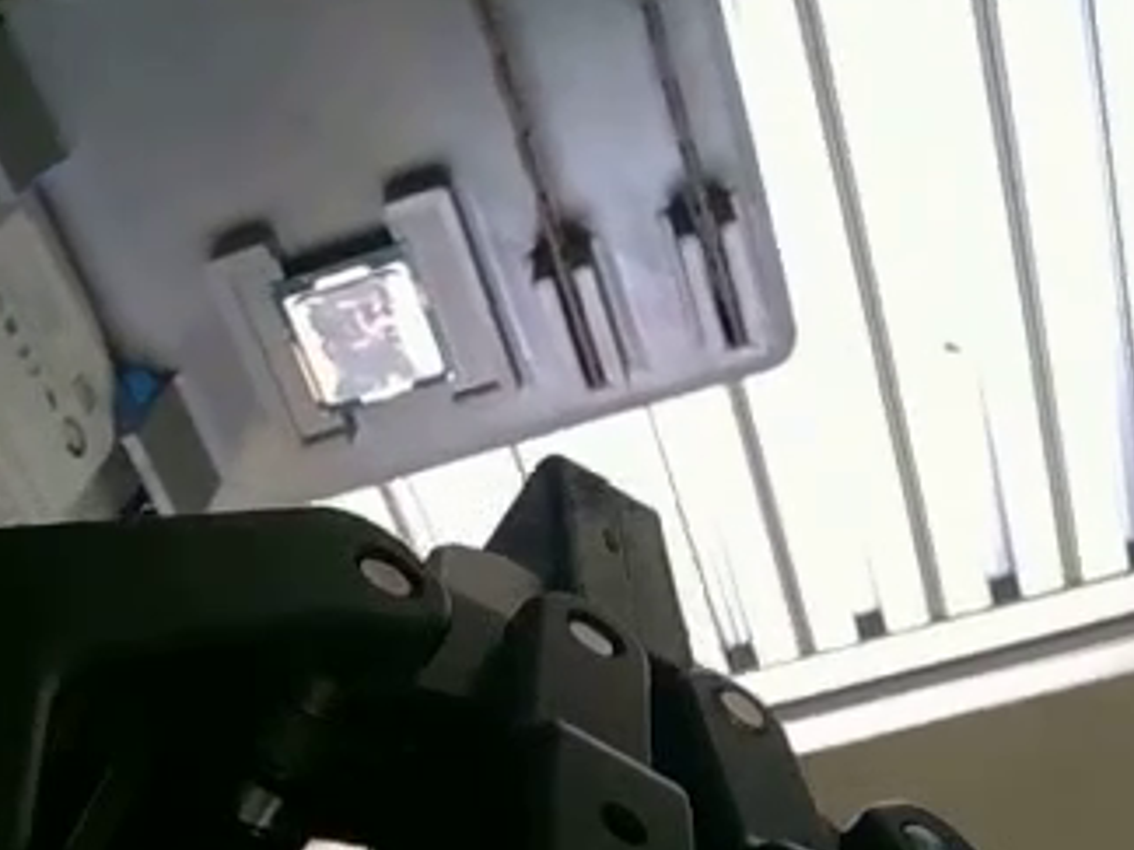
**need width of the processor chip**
~35 mm

